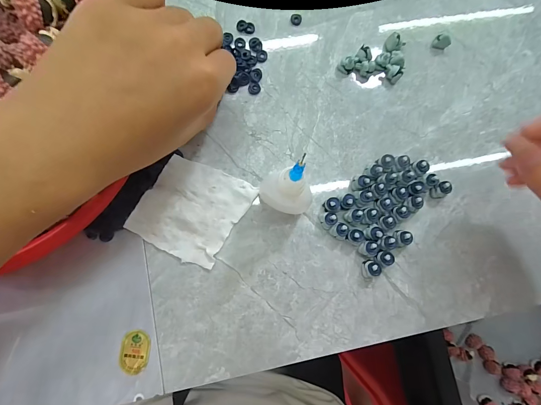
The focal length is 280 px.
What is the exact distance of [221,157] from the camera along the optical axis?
21.0 cm

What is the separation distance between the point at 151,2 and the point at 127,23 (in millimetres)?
32

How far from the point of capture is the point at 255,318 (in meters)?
0.194

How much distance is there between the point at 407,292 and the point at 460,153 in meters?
0.116

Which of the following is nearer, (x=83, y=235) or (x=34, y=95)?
(x=34, y=95)

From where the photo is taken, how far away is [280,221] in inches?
8.06

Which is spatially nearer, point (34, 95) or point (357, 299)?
point (34, 95)

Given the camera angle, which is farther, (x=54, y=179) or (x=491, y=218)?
(x=491, y=218)

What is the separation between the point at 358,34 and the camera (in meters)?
0.231

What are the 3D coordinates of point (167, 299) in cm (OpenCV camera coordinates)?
(-7.1, 6.7, 19.3)

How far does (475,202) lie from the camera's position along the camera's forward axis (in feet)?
0.698

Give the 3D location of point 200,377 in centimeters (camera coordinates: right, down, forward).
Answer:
(-4.7, 11.6, 18.6)

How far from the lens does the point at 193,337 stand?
19.0 cm

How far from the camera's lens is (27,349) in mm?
187

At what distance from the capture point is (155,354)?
0.614 feet

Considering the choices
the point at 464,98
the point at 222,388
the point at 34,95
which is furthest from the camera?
the point at 222,388

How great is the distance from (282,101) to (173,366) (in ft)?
0.671

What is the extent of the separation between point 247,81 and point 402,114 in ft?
0.407

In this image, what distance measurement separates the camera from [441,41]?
0.225 meters

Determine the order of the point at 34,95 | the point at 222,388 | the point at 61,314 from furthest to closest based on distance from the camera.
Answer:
1. the point at 222,388
2. the point at 61,314
3. the point at 34,95

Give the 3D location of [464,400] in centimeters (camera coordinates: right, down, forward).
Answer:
(27.4, 28.1, 39.5)

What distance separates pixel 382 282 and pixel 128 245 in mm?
182

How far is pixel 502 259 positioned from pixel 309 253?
0.471 feet
